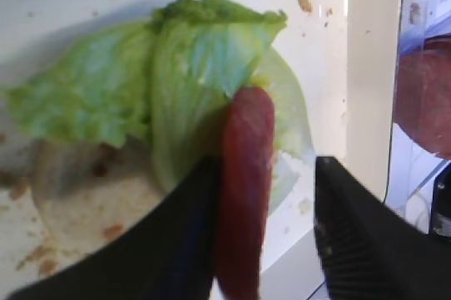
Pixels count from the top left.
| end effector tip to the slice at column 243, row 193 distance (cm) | 2.0 |
